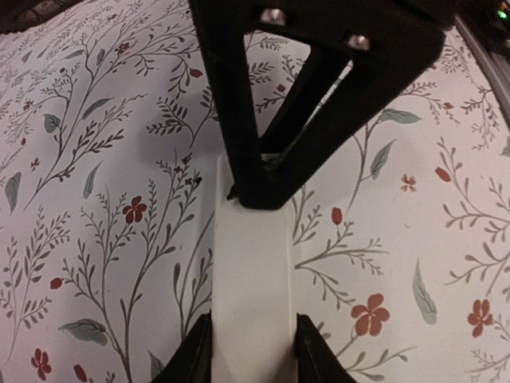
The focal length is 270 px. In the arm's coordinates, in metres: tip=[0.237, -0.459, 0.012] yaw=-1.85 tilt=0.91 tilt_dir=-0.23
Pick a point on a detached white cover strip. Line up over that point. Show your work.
Detached white cover strip: pixel (253, 314)
Spot straight below the gripper: (254, 325)
Offset right in the image ~ 0.001 m
Offset up in the image ~ 0.004 m
Image right, in the arm's axes = (cos(yaw), sin(yaw)) = (cos(-1.85), sin(-1.85)) = (-0.276, -0.961)
Image up, in the arm's axes = (-sin(yaw), cos(yaw)) = (0.961, -0.276)
Move = offset right * image right + offset up * image up = 0.001 * (-0.276, -0.961) + 0.004 * (0.961, -0.276) = (0.004, -0.002) m
New position = tip + move = (0.237, -0.459) + (0.004, -0.002) = (0.241, -0.461) m
Length of the move = sqrt(0.004**2 + (-0.002)**2) = 0.004 m
Lined up before moving (within 0.02 m)? 0.004 < 0.02, so yes
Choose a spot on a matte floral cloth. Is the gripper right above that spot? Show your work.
Matte floral cloth: pixel (110, 143)
Spot straight below the gripper: (254, 325)
Offset right in the image ~ -0.090 m
Offset up in the image ~ 0.098 m
Image right, in the arm's axes = (cos(yaw), sin(yaw)) = (cos(-1.85), sin(-1.85)) = (-0.276, -0.961)
Image up, in the arm's axes = (-sin(yaw), cos(yaw)) = (0.961, -0.276)
Move = offset right * image right + offset up * image up = -0.090 * (-0.276, -0.961) + 0.098 * (0.961, -0.276) = (0.119, 0.059) m
New position = tip + move = (0.237, -0.459) + (0.119, 0.059) = (0.356, -0.400) m
Length of the move = sqrt(0.119**2 + 0.059**2) = 0.133 m
Lined up (within 0.02 m)? 0.133 >= 0.02, so no
